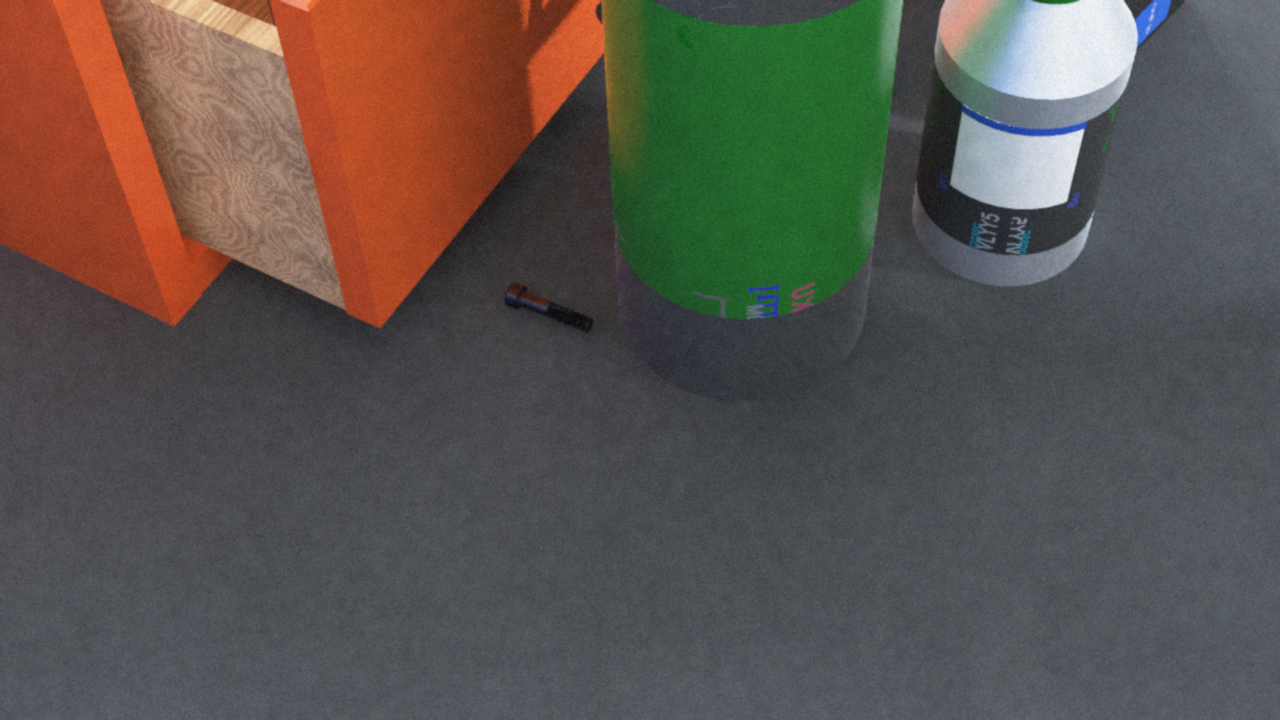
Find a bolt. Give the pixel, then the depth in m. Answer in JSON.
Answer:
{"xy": [545, 307], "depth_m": 0.563}

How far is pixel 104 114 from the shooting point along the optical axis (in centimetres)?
49.8

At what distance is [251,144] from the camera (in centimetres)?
51.1

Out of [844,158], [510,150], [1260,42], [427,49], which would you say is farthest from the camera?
[1260,42]

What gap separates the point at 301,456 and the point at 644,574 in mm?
108

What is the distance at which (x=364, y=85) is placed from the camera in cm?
48.4

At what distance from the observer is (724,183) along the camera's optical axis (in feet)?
1.547

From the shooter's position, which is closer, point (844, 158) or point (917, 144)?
point (844, 158)

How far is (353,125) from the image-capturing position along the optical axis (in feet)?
1.597

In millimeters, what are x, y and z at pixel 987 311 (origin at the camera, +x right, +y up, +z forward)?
(106, 15, 565)

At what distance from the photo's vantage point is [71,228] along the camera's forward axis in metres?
0.556

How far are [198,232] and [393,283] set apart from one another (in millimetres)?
69

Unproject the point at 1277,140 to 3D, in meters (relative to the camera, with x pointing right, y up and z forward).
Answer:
(0.208, 0.072, 0.604)

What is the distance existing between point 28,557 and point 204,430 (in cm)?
6.1

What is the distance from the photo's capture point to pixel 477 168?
0.563m

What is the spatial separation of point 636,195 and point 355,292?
0.095 m

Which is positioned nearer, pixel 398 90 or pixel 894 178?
pixel 398 90

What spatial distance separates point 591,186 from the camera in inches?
23.61
